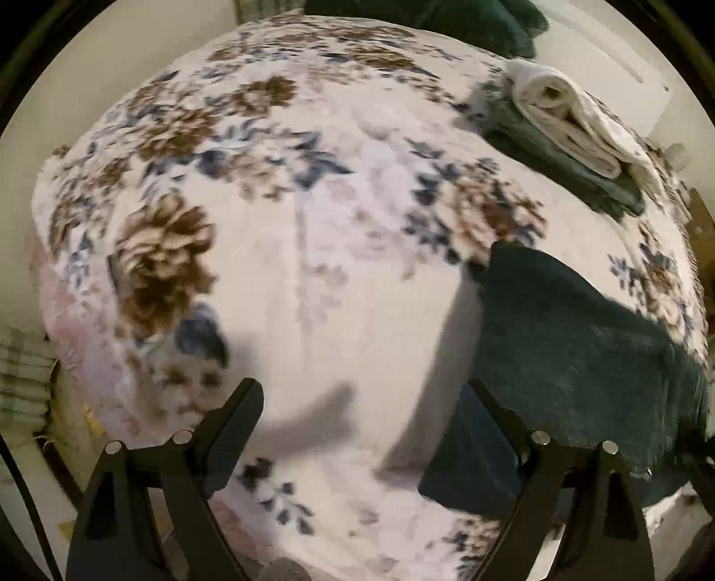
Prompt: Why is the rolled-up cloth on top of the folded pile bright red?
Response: It's white or cream, not red.

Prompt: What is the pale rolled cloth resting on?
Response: A folded dark green-grey cloth.

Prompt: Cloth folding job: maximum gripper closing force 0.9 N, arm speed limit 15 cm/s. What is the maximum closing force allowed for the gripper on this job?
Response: The maximum gripper closing force is 0.9 N.

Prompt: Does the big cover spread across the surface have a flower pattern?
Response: Yes, it is printed with flowers and leaves.

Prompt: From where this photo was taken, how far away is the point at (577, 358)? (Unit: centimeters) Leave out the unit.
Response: 18.2

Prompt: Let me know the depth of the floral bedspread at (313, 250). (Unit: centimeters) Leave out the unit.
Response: 22.7

